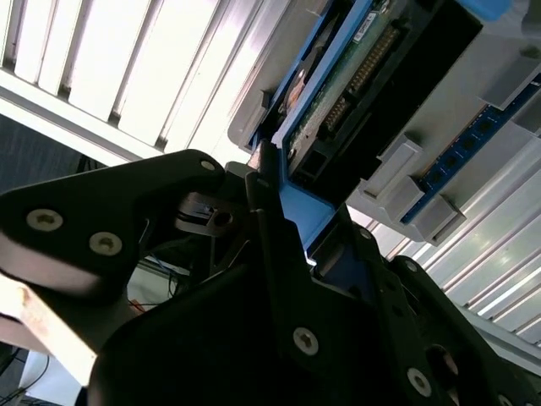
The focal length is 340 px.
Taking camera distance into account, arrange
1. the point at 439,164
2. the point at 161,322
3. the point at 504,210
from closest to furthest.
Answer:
1. the point at 161,322
2. the point at 439,164
3. the point at 504,210

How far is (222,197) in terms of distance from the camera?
108mm

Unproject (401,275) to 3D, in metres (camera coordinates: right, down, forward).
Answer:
(0.045, 0.026, 0.115)

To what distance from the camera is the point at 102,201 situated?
3.03 inches

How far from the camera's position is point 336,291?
8.9 centimetres

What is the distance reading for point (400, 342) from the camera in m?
0.074

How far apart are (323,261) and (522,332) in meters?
0.390

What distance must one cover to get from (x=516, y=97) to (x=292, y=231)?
0.711ft

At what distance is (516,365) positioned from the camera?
1.342 ft

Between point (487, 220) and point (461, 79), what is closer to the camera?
point (461, 79)

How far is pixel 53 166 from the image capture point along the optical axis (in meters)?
1.179

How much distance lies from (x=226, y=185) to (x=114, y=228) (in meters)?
0.045

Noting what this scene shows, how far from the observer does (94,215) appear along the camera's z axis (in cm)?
7.3

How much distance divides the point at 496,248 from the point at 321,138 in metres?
0.293

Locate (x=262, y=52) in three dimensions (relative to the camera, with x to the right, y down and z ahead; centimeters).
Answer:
(-0.5, -10.4, 23.4)

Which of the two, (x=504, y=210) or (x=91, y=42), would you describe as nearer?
(x=91, y=42)

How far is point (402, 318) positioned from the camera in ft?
0.270

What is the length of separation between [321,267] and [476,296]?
1.017 ft

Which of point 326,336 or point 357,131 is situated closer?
point 326,336

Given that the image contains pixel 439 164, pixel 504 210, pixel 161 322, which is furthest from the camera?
pixel 504 210

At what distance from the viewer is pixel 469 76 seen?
9.19 inches

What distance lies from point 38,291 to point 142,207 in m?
0.029

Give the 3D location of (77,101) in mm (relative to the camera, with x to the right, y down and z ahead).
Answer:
(-148, -76, 255)
